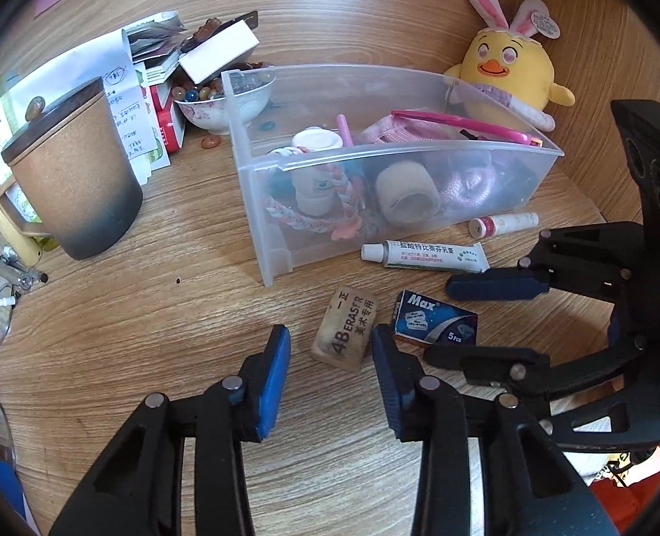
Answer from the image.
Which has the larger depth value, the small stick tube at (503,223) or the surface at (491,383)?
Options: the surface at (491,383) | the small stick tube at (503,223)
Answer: the small stick tube at (503,223)
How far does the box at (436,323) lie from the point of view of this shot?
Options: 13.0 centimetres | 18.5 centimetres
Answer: 13.0 centimetres
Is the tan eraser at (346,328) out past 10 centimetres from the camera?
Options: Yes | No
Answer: Yes
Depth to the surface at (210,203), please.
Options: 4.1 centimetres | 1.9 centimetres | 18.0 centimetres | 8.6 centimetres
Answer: 18.0 centimetres
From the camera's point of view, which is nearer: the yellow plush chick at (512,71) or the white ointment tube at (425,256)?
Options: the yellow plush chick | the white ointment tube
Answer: the white ointment tube
